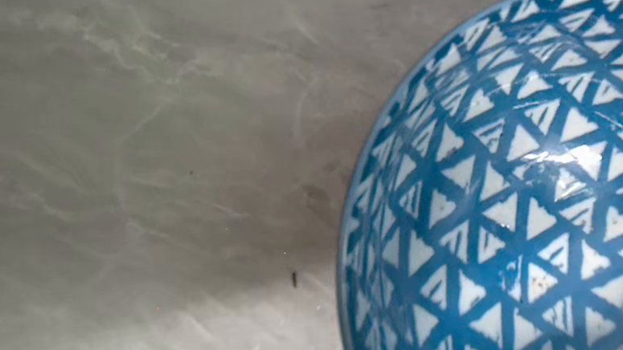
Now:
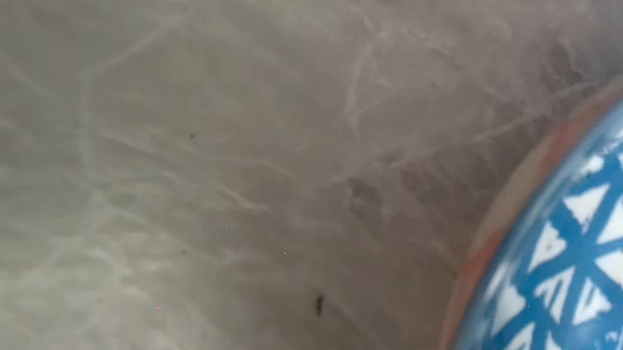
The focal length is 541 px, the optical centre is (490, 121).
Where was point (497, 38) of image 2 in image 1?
[395, 72]
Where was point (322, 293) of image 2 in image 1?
[295, 270]
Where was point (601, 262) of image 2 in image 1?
[493, 215]
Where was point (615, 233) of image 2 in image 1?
[499, 192]
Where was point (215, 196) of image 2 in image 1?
[211, 211]
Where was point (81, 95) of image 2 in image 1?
[114, 156]
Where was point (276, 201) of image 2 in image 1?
[254, 208]
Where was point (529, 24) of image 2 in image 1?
[417, 58]
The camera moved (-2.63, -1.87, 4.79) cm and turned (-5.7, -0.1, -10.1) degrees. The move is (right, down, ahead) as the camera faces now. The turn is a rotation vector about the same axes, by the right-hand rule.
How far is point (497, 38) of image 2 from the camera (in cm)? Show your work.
Same point in image 1: (395, 72)
Lens distortion: small
Without the rotation = (395, 72) rotated by (5.7, 0.1, 10.1) degrees = (409, 1)
Shift in x = 409 - 497 = -88 px
Pixels from centre = 409 - 490 = -81 px
Depth = (focal length × move right - pixels from centre × move ahead) / shift = (541 × (-2.63) - (-81) × 4.79) / (-88) = (-1422.83 - (-387.99)) / (-88) = -1034.84 / (-88) = 11.8 cm
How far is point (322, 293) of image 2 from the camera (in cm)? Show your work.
Same point in image 1: (295, 270)
Lens distortion: small, but non-square pixels can throw off triangulation
Depth by eye ≈ 11.2 cm
